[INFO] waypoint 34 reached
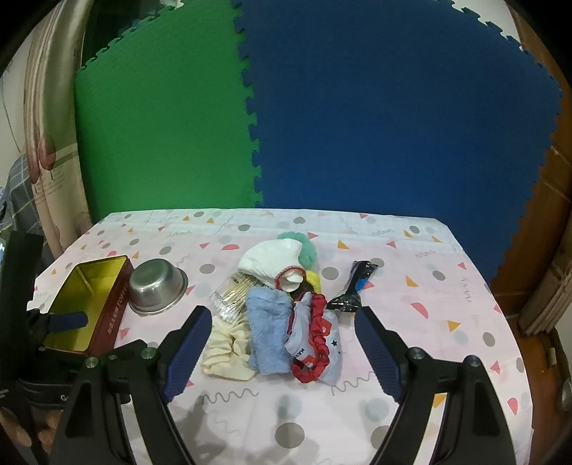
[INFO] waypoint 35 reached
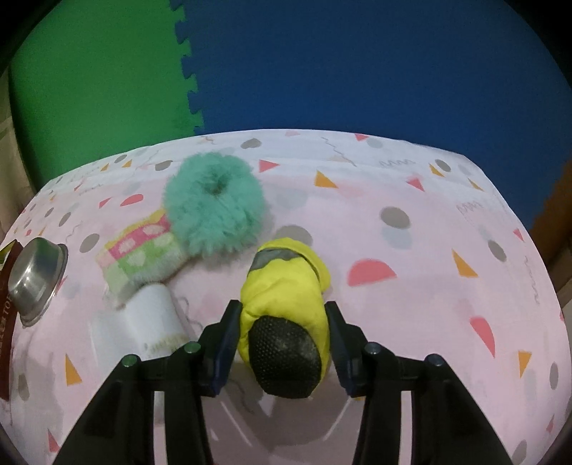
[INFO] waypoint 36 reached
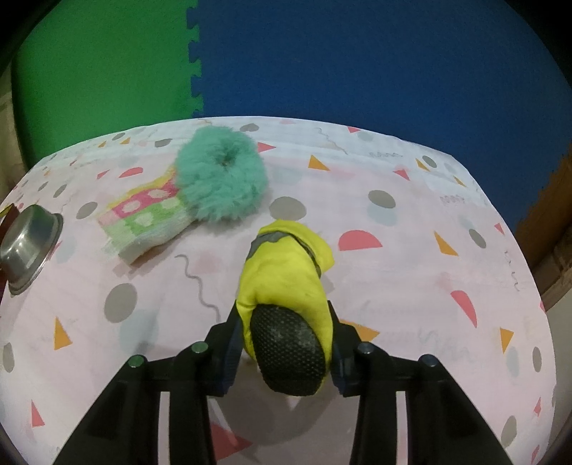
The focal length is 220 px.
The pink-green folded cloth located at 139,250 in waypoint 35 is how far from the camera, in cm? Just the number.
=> 13.8
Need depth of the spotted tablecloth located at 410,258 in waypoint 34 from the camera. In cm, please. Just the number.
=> 42.5
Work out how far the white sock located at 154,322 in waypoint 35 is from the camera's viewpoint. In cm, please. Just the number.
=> 10.7
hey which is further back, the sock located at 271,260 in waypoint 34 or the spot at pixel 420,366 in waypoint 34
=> sock located at 271,260 in waypoint 34
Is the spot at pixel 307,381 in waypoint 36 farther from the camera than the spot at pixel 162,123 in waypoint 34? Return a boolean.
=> false
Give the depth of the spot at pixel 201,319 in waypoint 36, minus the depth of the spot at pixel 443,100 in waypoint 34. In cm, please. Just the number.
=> -23.1
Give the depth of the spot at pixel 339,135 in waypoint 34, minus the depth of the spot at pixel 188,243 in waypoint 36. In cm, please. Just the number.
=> 32.5
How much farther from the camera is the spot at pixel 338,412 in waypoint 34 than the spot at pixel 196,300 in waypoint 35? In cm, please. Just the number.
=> 5.0
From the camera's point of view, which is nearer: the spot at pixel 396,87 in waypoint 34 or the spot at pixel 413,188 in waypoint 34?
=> spot at pixel 396,87 in waypoint 34
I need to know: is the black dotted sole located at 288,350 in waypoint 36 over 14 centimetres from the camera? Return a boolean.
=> false
